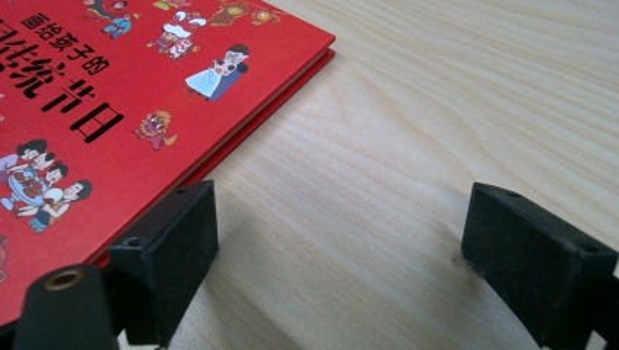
Guess how far the surface at (378, 250) is from the lens.

It's roughly 10.0 centimeters from the lens.

How much distance separates the camera from the surface at (419, 107)?

It's roughly 13.0 centimeters from the lens.

Find the real distance, not the image one, between the surface at (378, 250) and the surface at (419, 107).

Straight line: 6.4 centimeters.

From the camera's viewpoint, is the surface at (67, 238) closer in than the surface at (589, 67)?

yes

How far from the surface at (155, 31) is the surface at (337, 108)?

Roughly 8.6 centimeters in a straight line.

Can you measure the surface at (67, 238) to the surface at (589, 67)?

About 21.2 centimeters, straight-line.

please estimate depth for the surface at (337, 108)

It's 12.9 centimeters away.

